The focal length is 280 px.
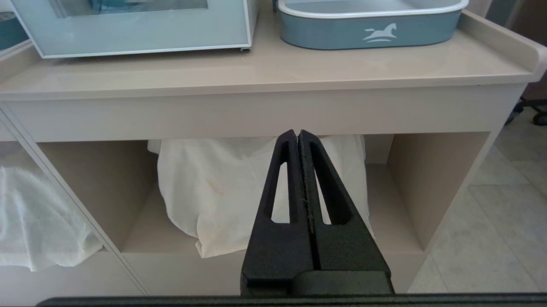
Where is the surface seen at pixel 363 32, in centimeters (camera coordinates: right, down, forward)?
(15.2, -20.4, 46.9)

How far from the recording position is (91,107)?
444 millimetres

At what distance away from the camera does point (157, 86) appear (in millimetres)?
418

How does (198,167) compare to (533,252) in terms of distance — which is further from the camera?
(533,252)

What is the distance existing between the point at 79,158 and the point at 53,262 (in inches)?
14.91

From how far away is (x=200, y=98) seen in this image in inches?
16.82

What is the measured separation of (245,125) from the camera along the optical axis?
46.4cm

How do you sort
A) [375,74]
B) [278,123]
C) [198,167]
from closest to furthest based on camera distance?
1. [375,74]
2. [278,123]
3. [198,167]

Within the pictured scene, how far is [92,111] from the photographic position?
450 millimetres

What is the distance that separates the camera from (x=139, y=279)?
849 mm

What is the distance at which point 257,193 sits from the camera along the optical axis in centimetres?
68.5

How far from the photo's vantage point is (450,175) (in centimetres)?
59.0

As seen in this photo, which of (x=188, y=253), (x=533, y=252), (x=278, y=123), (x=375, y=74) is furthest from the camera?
(x=533, y=252)

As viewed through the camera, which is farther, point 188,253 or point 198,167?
point 188,253

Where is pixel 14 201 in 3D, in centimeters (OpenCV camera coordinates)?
(-68.2, 12.8, 72.8)

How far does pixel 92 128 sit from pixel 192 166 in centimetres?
23.0

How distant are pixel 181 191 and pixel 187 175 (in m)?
0.05

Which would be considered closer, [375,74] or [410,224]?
[375,74]

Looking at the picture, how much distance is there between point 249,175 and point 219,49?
29.0 cm

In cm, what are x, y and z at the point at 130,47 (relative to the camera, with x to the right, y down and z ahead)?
(-24.9, -18.4, 48.0)

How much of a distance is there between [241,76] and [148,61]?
0.622 ft

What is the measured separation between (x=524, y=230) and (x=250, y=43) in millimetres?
1392

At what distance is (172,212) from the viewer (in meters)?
0.73
